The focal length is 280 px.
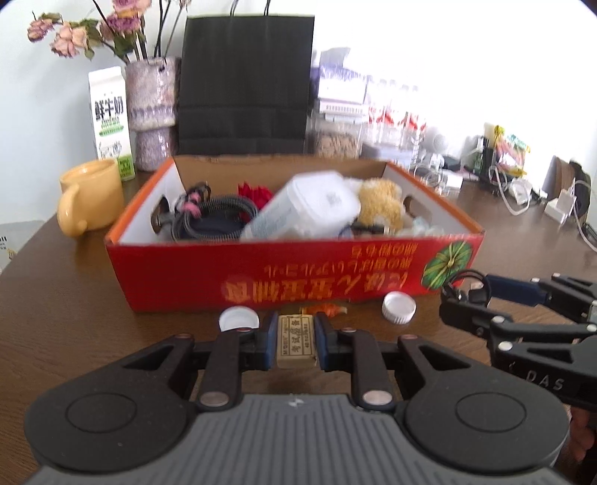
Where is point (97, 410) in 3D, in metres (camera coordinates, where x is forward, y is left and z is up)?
(0.044, 0.047, -0.038)

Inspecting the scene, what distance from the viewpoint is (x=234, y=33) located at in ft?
1.312

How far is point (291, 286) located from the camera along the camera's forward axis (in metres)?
0.210

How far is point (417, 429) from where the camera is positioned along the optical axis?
4.5cm

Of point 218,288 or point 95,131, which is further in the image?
point 95,131

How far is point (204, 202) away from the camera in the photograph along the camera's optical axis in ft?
0.918

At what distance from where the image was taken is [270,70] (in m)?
0.444

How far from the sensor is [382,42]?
51.2 centimetres

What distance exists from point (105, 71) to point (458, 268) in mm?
644

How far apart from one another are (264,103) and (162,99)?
7.95 inches

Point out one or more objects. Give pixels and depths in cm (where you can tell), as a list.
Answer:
- dark straps [212,220]: 27.6 cm
- white cap [238,319]: 20.0 cm
- tan block [296,341]
- red box [261,276]: 19.9 cm

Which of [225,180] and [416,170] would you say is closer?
[225,180]

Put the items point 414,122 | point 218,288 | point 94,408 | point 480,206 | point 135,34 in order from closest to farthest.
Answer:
point 94,408
point 218,288
point 135,34
point 480,206
point 414,122

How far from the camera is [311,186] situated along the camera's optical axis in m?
0.189

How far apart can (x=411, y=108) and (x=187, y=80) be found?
1.685ft

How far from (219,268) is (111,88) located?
0.454 meters

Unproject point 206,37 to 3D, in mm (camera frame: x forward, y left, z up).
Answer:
(393, 171, 400)

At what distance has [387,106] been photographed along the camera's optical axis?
0.572 meters
